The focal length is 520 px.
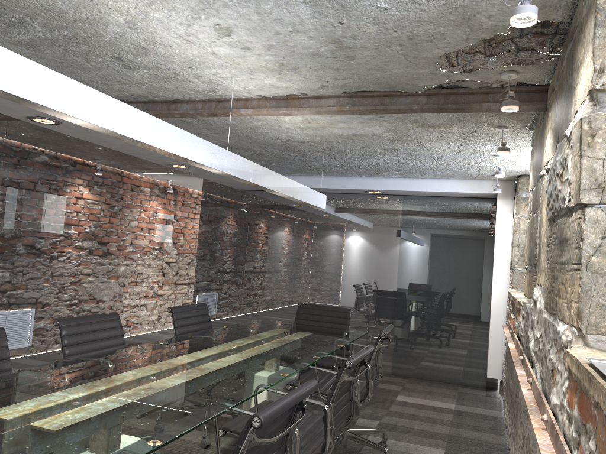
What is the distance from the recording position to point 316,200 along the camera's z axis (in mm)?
3951

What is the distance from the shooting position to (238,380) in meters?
2.20

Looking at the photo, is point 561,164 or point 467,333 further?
point 467,333

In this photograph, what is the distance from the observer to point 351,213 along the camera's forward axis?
613cm

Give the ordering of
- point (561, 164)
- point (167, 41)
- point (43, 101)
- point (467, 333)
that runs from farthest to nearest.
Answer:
point (467, 333)
point (167, 41)
point (561, 164)
point (43, 101)

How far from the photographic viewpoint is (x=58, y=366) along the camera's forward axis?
7.27 ft

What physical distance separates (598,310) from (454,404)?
3.77 metres

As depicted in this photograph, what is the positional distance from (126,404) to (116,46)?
160 cm

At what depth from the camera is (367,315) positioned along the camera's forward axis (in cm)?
598

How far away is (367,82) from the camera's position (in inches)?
105

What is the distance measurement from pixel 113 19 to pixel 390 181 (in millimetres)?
3884

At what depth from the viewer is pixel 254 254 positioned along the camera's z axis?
650 centimetres

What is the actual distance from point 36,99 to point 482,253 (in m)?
4.95

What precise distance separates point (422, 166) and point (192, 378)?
10.9ft

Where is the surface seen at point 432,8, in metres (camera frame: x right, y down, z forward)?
(0.45, -0.77, 1.84)

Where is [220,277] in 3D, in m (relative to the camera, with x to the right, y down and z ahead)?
(-1.04, 0.64, 6.63)

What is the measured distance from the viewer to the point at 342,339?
3.55m

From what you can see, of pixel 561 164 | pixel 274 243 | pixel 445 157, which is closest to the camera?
pixel 561 164

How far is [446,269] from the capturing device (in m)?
5.71

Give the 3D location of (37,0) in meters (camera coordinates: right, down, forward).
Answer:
(-1.02, -0.87, 2.01)

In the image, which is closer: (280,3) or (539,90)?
(280,3)

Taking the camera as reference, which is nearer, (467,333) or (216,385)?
(216,385)

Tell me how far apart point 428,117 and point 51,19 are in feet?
6.84
